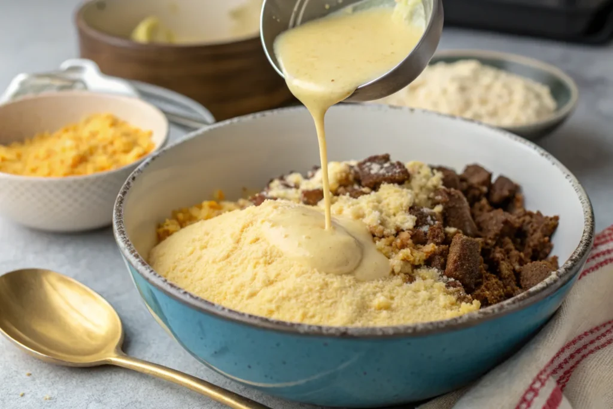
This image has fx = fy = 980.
more distant of the point at x=528, y=227 / the white rim of bowl at x=359, y=332: The point at x=528, y=227.
the point at x=531, y=175 vs the point at x=456, y=292 depth delta: 4 inches.
the point at x=0, y=241 depth: 27 inches.
